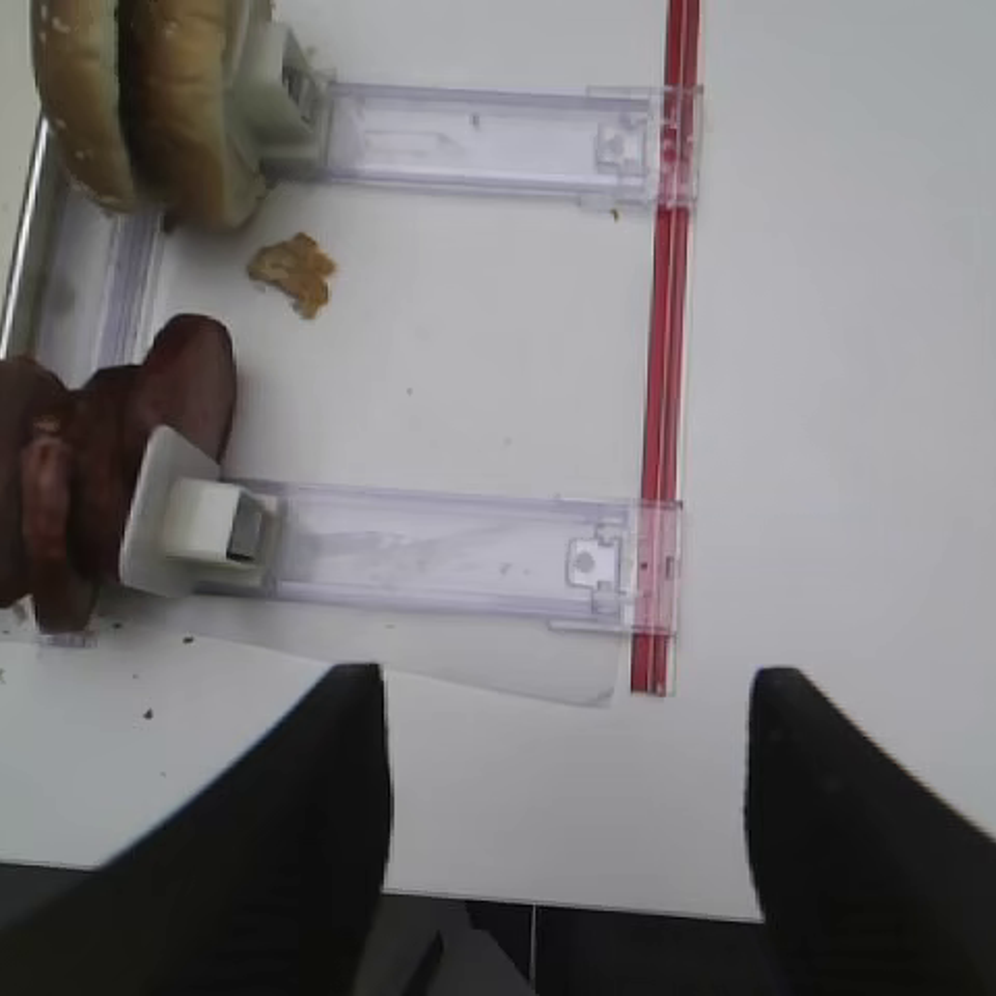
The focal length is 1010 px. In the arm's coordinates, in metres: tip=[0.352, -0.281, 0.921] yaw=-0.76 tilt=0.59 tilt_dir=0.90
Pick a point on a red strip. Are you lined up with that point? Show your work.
Red strip: at (650, 662)
Where the gripper would land: (596, 710)
Offset right in the image ≈ 0.014 m
Offset up in the image ≈ 0.012 m
Image right, in the arm's axes = (cos(yaw), sin(yaw)) = (cos(-0.76), sin(-0.76)) = (0.725, -0.689)
Image up, in the arm's axes = (-sin(yaw), cos(yaw)) = (0.689, 0.725)
Move = offset right * image right + offset up * image up = 0.014 * (0.725, -0.689) + 0.012 * (0.689, 0.725) = (0.018, -0.001) m
Goal = tip + move = (0.352, -0.281) + (0.018, -0.001) = (0.370, -0.282) m
Distance to move = sqrt(0.018^2 + (-0.001)^2) = 0.018 m
Lined up (within 0.02 m)? 0.018 < 0.02, so yes
